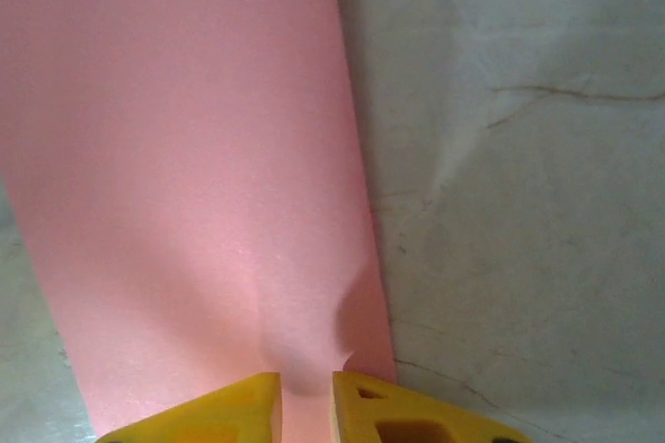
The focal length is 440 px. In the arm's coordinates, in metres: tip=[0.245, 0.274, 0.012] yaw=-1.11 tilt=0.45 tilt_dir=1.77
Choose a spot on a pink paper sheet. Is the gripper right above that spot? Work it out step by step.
Pink paper sheet: pixel (193, 160)
Spot straight below the gripper: (310, 390)
Error right in the image ≈ -0.024 m
Error up in the image ≈ 0.049 m
Image right, in the arm's axes = (cos(yaw), sin(yaw)) = (cos(-1.11), sin(-1.11)) = (0.445, -0.896)
Image up, in the arm's axes = (-sin(yaw), cos(yaw)) = (0.896, 0.445)
Move = error right · image right + error up · image up = -0.024 · (0.445, -0.896) + 0.049 · (0.896, 0.445) = (0.033, 0.043) m
Goal = tip + move = (0.245, 0.274) + (0.033, 0.043) = (0.278, 0.317) m
Length of the move = √(0.033² + 0.043²) = 0.054 m
Lined up (within 0.02 m)? 0.054 ≥ 0.02, so no
